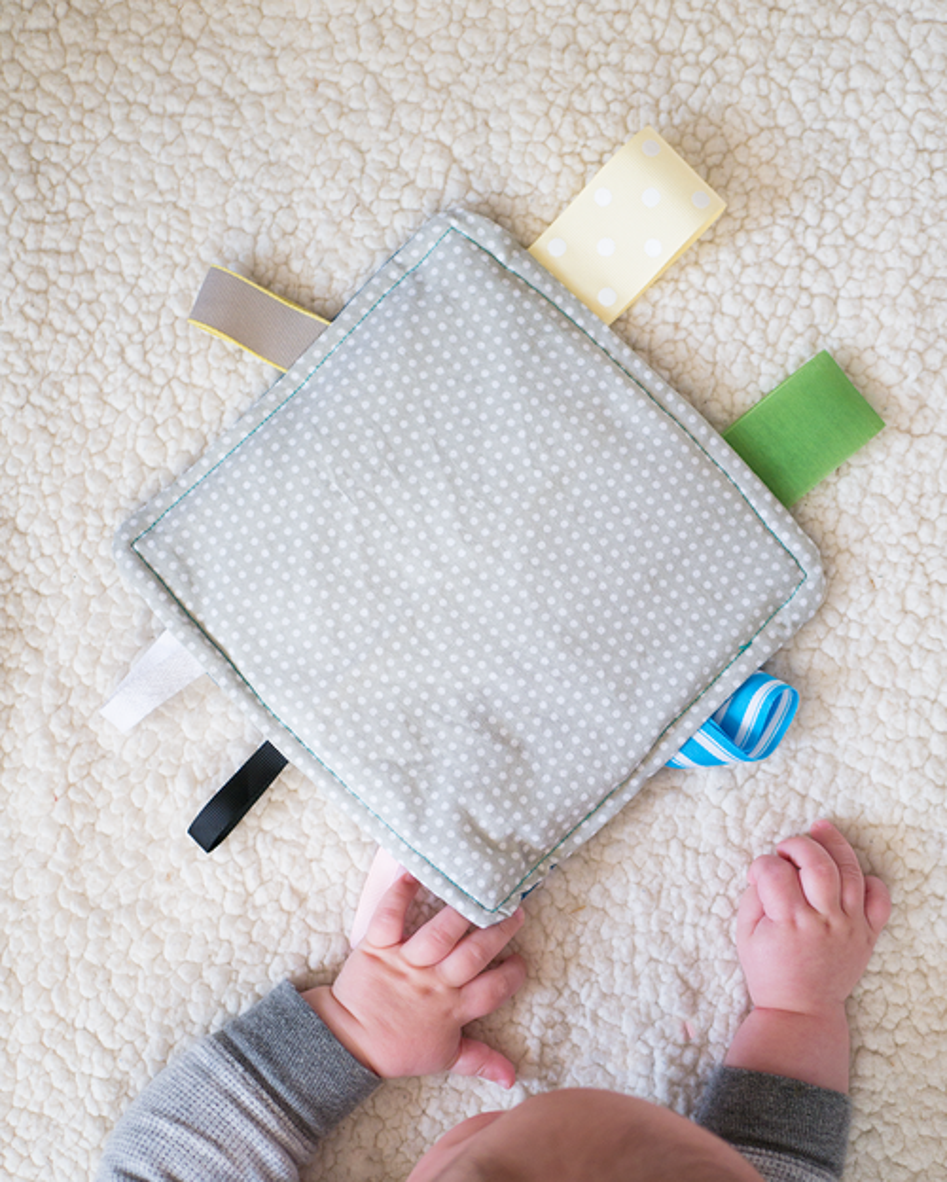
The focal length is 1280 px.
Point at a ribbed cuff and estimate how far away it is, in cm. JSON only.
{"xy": [298, 1061], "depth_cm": 42.8}
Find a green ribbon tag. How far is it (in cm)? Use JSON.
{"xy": [804, 429], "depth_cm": 43.0}
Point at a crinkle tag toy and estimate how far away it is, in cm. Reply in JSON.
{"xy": [474, 565], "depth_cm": 41.8}
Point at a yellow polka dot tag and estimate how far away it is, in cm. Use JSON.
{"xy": [627, 226], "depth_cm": 42.3}
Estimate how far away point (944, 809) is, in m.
0.441
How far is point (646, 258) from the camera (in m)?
0.424
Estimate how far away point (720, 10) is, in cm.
43.4
